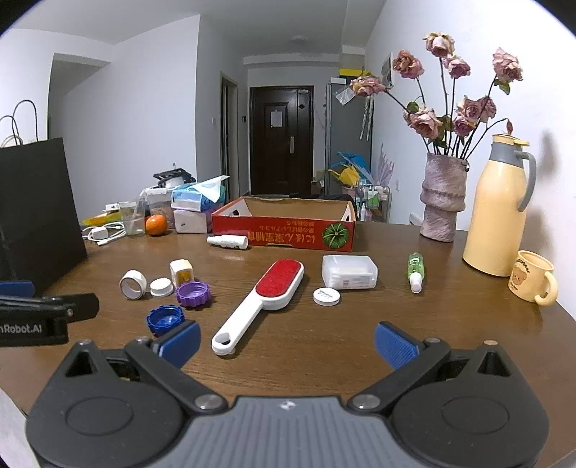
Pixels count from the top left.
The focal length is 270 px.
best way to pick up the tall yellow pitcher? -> grip the handle on its right side and keep it upright
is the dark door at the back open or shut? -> shut
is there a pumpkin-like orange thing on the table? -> yes, toward the back left
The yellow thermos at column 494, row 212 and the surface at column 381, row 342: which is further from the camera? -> the yellow thermos at column 494, row 212
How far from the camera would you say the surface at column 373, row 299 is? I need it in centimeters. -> 41.1 cm
